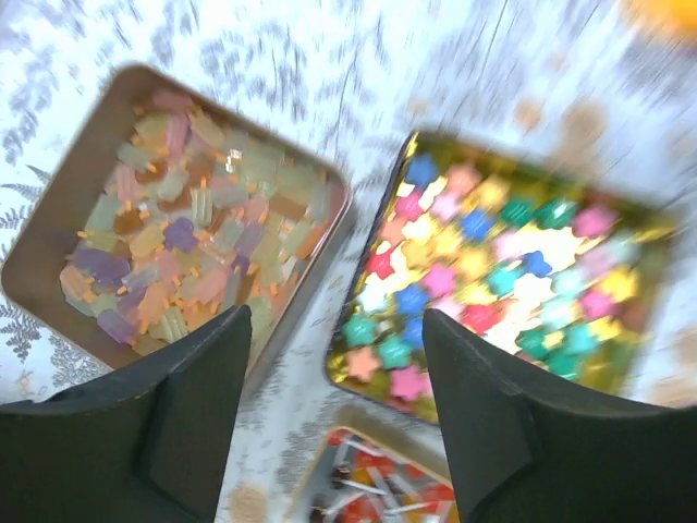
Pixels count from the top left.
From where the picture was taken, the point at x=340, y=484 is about 302 millimeters away.
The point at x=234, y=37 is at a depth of 336 millimeters.
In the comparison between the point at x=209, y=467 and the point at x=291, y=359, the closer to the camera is the point at x=209, y=467.
